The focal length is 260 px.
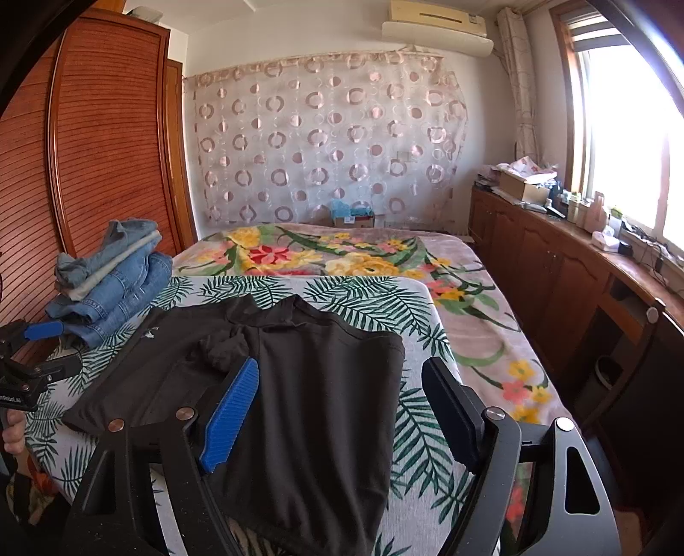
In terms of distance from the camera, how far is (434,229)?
2.085m

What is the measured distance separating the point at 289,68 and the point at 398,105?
35.97 inches

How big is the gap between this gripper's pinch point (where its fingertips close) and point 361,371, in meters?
0.152

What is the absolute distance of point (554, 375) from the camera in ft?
3.290

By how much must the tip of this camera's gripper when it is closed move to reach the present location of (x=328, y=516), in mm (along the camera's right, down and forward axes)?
(-11, 125, 11)

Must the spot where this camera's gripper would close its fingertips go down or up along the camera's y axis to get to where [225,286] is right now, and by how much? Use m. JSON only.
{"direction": "up", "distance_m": 0.047}

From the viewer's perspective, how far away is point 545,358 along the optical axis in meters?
1.091

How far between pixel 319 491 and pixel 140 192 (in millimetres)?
1336

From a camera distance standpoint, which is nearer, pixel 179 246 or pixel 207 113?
pixel 179 246

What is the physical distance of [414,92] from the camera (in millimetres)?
1560

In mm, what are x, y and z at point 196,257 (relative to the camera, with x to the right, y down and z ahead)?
(-679, -160, 1091)

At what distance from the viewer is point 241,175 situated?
195.3 centimetres

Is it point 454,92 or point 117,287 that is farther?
point 454,92

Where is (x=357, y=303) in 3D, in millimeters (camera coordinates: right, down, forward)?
(22, 17, 403)

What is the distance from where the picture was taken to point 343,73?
151.5 cm

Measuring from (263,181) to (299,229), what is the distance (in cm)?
84.8

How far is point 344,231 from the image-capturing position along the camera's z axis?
1.474m

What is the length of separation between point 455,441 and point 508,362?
2.183 ft

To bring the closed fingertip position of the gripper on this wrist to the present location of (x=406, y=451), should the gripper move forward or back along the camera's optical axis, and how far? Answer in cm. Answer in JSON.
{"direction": "forward", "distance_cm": 6.1}

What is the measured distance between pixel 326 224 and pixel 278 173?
582 millimetres

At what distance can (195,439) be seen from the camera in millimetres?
63

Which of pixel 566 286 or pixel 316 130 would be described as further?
pixel 316 130

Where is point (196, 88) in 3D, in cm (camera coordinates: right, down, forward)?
(-129.3, -179.0, 153.9)

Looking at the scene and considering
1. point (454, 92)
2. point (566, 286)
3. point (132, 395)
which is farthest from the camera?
point (454, 92)

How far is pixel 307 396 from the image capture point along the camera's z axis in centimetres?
24.5

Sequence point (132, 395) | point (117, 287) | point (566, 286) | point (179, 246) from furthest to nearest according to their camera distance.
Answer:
point (179, 246) → point (566, 286) → point (117, 287) → point (132, 395)

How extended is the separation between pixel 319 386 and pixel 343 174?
1.973 metres
